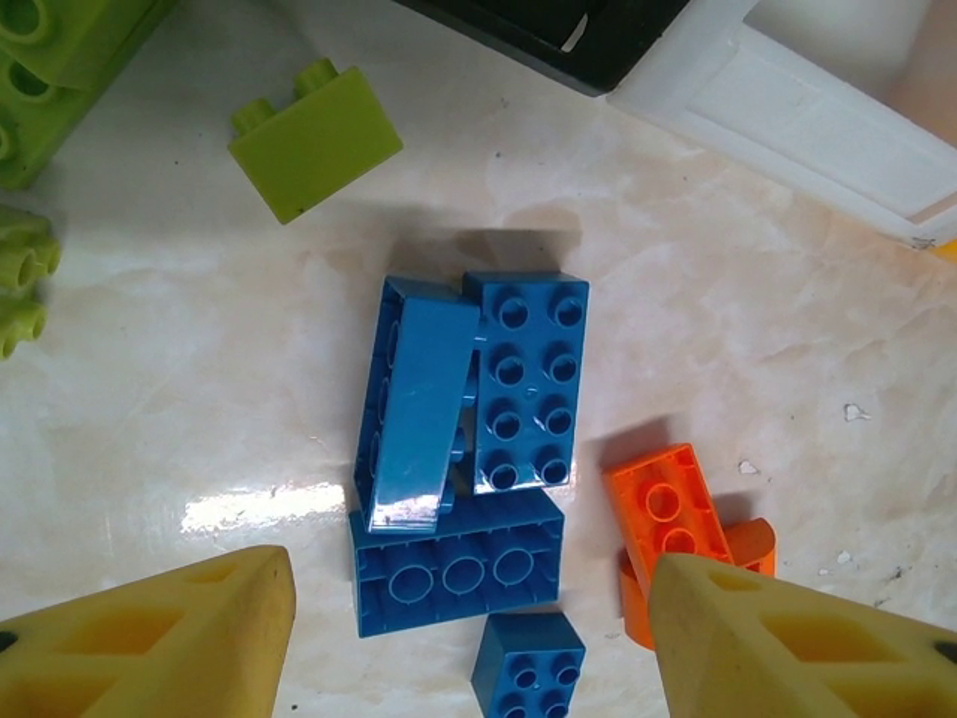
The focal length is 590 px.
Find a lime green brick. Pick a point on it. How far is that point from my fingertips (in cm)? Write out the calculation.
Where the fingertips would meet: pixel (473, 578), depth ≈ 9.4 cm
Lime green brick: pixel (301, 153), depth ≈ 12.2 cm
Ahead = object depth − fingertip depth = 12.2 − 9.4 = 2.8 cm
Right of the fingertips ≈ -3.6 cm
Down from the fingertips ≈ -7.8 cm
Straight-line distance = √(ahead² + right² + down²) = √(2.8² + (-3.6)² + (-7.8)²) = 9.0 cm
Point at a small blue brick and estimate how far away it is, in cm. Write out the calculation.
Position in the image: (527, 362)
Edge pixels: (526, 274), (526, 486)
Size in the image = 486 − 274 = 212 px
Actual size ≈ 6.2 cm
Depth = focal length × actual size / size in the image = 590 × 6.2 / 212 = 17.3 cm
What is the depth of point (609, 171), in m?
0.177
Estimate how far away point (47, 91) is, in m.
0.120
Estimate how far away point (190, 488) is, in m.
0.169
